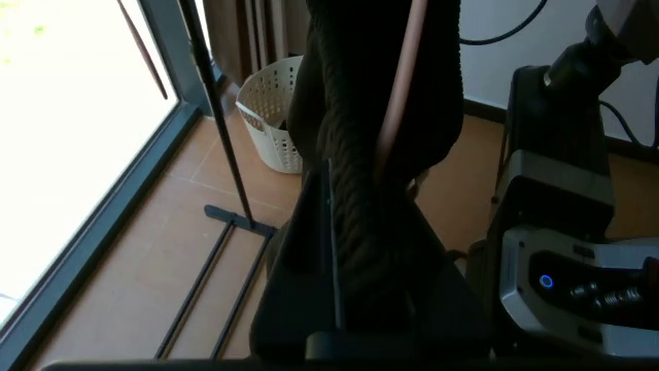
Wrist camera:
Say which is nearer to the lens: the spot at pixel (510, 244) or the spot at pixel (202, 238). Tell me briefly. Going with the spot at pixel (510, 244).
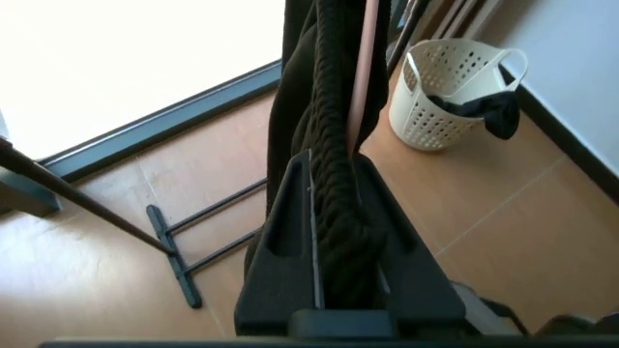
Say which is nearer to the lens: the spot at pixel (522, 245) or the spot at pixel (21, 319). Tell me briefly. Going with the spot at pixel (21, 319).
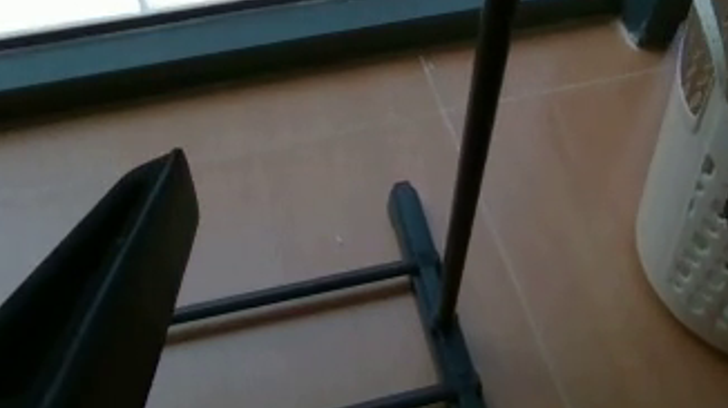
Say which is nearer to the lens: the spot at pixel (700, 181) or the spot at pixel (21, 161). Tell me briefly. Going with the spot at pixel (700, 181).
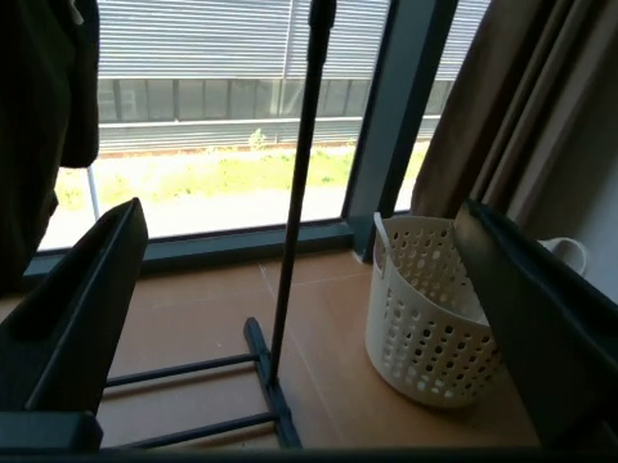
Say which is nearer to the lens: the spot at pixel (300, 382) or the spot at pixel (507, 203). Tell me briefly. Going with the spot at pixel (300, 382).
